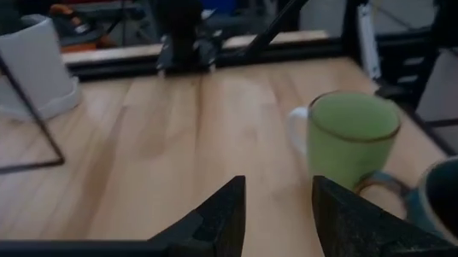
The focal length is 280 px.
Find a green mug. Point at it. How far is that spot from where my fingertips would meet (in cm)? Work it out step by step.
Where the fingertips would meet: pixel (283, 191), depth ≈ 11.0 cm
Green mug: pixel (354, 121), depth ≈ 30.9 cm
Ahead = object depth − fingertip depth = 30.9 − 11.0 = 19.9 cm
Right of the fingertips ≈ 9.7 cm
Down from the fingertips ≈ -4.3 cm
Total distance = √(ahead² + right² + down²) = √(19.9² + 9.7² + (-4.3)²) = 22.6 cm
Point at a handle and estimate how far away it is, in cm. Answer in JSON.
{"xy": [301, 113], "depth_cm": 30.6}
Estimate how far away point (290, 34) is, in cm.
72.8
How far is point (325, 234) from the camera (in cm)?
9.1
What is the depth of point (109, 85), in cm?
56.2
